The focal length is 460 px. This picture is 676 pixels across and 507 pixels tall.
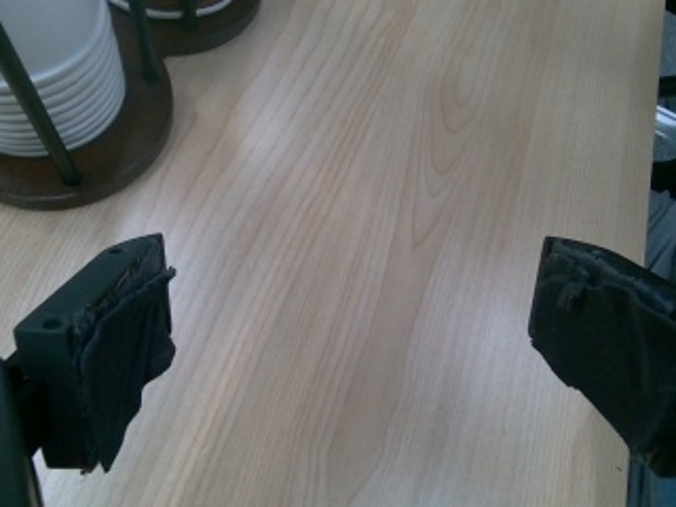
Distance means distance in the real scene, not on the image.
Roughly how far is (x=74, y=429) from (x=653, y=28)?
16.76 inches

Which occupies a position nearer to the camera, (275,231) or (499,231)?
(275,231)

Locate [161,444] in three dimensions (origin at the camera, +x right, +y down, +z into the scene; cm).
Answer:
(-6.9, 7.5, 17.5)

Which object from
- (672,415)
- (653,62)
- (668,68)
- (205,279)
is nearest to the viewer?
(672,415)

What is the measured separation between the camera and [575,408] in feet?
0.738

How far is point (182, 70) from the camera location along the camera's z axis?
0.771 feet

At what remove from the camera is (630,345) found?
8.0 centimetres

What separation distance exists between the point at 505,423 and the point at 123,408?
0.605 feet

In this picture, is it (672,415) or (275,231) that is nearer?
(672,415)

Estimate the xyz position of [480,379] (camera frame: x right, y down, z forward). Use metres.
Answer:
(0.066, 0.058, 0.218)

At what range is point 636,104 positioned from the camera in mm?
310

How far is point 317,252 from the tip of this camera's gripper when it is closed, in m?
0.106

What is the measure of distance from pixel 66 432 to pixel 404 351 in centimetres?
16.5

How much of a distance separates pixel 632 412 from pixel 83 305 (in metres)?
0.090

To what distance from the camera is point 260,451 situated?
18.3cm

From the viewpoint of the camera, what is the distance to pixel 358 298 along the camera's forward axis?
216 mm

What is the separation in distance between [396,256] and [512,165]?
9.4 cm

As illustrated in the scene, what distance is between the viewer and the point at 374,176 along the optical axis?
242 millimetres

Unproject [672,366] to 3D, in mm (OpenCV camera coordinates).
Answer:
(50, 17, 72)

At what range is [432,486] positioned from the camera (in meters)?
0.196

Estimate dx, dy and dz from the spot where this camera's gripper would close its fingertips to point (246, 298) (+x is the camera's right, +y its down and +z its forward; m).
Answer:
(-0.042, 0.013, 0.089)

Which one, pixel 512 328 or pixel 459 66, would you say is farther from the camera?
pixel 459 66

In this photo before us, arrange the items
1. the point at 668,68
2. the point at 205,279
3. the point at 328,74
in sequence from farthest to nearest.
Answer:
the point at 668,68 → the point at 328,74 → the point at 205,279

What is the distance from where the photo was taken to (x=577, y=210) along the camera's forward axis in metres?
0.268

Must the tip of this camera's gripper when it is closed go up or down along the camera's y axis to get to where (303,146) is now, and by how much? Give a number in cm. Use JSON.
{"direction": "up", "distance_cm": 6.3}

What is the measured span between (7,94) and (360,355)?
171 mm

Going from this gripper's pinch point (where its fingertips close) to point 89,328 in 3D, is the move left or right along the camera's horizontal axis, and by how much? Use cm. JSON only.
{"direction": "left", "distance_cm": 3.8}
